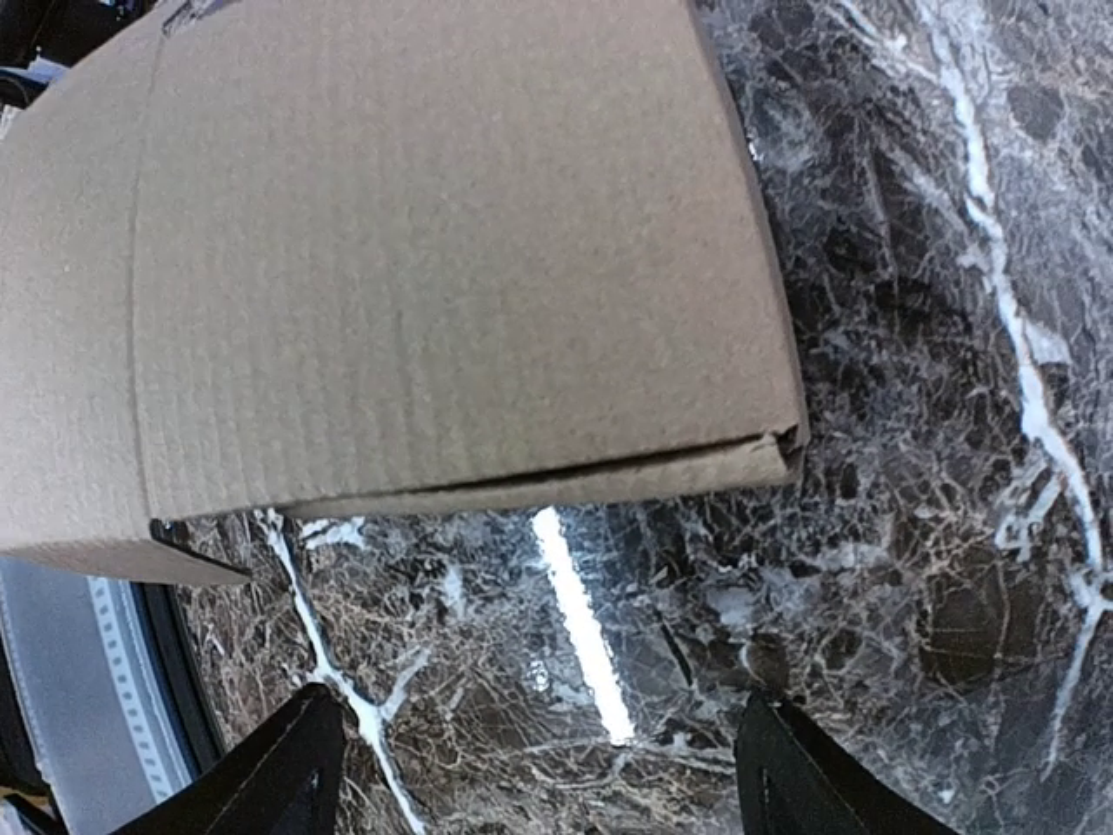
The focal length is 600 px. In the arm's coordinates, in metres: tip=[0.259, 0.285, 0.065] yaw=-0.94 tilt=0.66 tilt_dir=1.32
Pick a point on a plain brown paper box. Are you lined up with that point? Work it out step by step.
Plain brown paper box: at (404, 256)
Going straight down, the gripper lands at: (639, 634)
Gap right in the picture ~ -0.009 m
Gap up in the picture ~ 0.074 m
Picture right, in the arm's axes = (cos(yaw), sin(yaw)) = (cos(-0.94), sin(-0.94)) = (0.590, -0.808)
Picture up, in the arm's axes = (-sin(yaw), cos(yaw)) = (0.808, 0.590)
Move = gap right * picture right + gap up * picture up = -0.009 * (0.590, -0.808) + 0.074 * (0.808, 0.590) = (0.054, 0.051) m
New position = tip + move = (0.259, 0.285) + (0.054, 0.051) = (0.313, 0.336) m
Distance to move = sqrt(0.054**2 + 0.051**2) = 0.074 m
Lined up (within 0.02 m)? 0.074 >= 0.02, so no
